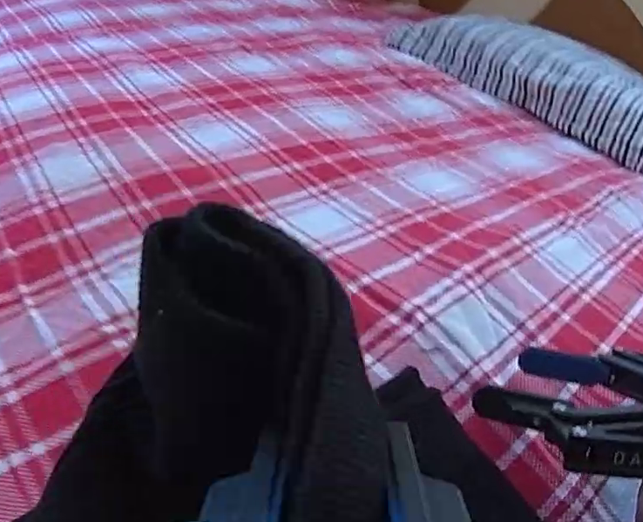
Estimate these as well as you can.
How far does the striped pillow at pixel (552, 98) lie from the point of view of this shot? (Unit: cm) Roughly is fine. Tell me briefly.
Estimated at 79 cm.
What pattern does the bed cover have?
The bed cover has a red and white plaid pattern.
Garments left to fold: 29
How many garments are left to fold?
There are 29 garments left to fold.
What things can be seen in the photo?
A bed with a plaid cover, a striped pillow, a piece of black fabric and parts of grippers are in view.
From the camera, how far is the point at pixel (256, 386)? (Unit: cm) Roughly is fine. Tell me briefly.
Depth: 12 cm.
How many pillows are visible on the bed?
One pillow is visible.
